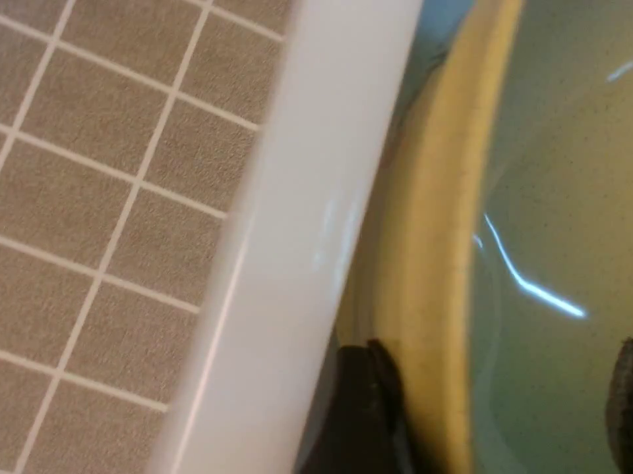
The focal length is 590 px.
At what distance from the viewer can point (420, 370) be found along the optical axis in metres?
0.090

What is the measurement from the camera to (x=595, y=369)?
174 millimetres

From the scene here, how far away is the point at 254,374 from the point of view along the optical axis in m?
0.096

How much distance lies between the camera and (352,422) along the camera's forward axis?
0.088m

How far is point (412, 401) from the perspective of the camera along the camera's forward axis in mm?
91

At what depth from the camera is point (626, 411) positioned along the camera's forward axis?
0.111 meters

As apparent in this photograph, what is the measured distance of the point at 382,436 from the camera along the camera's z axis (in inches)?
3.35
